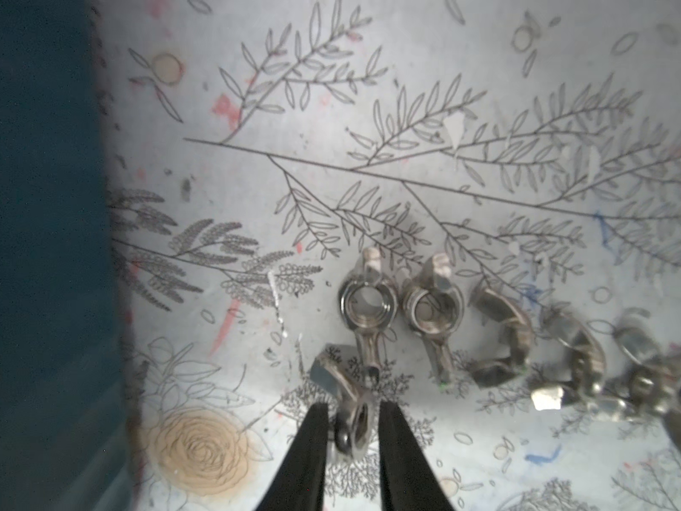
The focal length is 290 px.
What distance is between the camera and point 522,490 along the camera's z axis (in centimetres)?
11.2

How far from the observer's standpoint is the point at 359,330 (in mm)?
93

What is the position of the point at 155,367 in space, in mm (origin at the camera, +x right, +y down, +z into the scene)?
(-66, 38, 107)

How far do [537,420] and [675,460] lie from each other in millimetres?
60

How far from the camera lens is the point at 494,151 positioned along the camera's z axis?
8.7 centimetres

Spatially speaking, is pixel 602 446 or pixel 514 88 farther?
pixel 602 446

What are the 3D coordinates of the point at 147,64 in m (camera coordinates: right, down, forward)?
(-0.056, -0.052, 0.086)

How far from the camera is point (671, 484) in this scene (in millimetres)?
110

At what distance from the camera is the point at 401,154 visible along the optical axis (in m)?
0.089

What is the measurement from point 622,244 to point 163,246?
15.3 cm

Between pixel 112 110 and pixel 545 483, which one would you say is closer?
pixel 112 110

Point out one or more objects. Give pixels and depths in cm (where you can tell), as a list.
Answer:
- wing nut (352,424): 9.3 cm
- mat (435,133): 8.7 cm
- box (27,220)

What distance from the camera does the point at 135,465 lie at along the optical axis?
116 mm

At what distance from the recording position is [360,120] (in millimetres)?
87

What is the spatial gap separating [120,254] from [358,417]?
94 mm

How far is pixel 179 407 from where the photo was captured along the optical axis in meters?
0.110

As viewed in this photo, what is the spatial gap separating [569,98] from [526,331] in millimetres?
67
